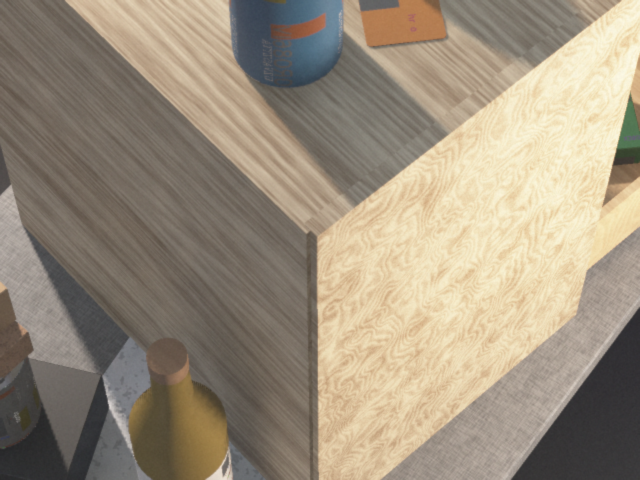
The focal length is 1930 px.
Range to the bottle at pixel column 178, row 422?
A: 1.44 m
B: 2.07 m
A: 1.44 m
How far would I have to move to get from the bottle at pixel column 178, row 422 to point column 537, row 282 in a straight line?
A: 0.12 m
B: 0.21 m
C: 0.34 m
C: 0.34 m
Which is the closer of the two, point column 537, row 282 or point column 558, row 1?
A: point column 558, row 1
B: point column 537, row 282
A: point column 558, row 1
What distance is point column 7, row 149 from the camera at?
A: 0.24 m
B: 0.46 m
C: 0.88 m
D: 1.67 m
D: 1.67 m
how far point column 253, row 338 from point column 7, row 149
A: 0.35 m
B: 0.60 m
A: 0.35 m
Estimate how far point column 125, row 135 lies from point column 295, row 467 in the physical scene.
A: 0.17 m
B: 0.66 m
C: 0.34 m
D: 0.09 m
C: 0.34 m
